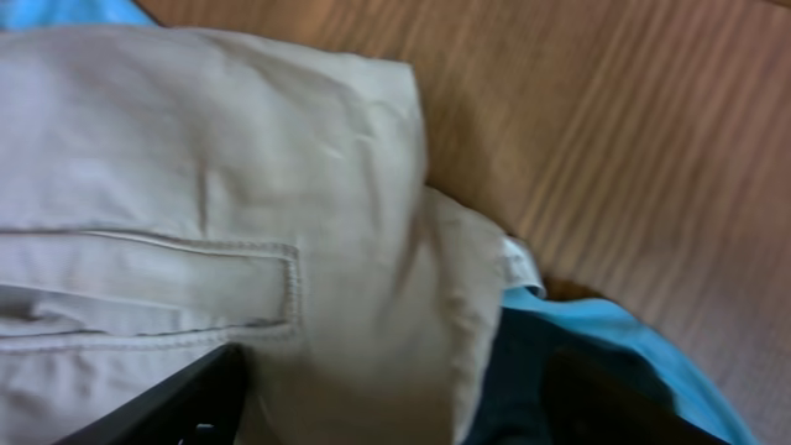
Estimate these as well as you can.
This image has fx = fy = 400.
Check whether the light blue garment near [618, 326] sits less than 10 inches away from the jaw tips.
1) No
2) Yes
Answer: 2)
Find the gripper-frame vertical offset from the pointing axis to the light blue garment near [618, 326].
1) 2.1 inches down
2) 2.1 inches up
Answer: 1)
